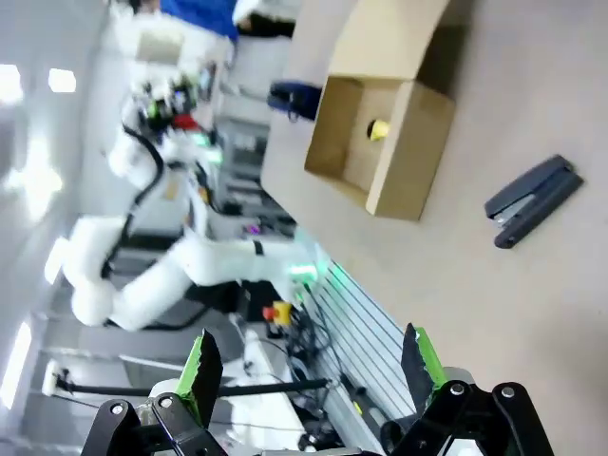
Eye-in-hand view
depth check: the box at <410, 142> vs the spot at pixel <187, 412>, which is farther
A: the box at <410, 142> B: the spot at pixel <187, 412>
A
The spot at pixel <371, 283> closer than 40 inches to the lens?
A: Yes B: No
A
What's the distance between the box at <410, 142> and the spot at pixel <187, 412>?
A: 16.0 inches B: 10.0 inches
A
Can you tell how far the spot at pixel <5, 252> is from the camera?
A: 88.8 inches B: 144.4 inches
A
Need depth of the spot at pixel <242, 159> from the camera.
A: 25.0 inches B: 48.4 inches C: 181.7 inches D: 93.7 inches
D
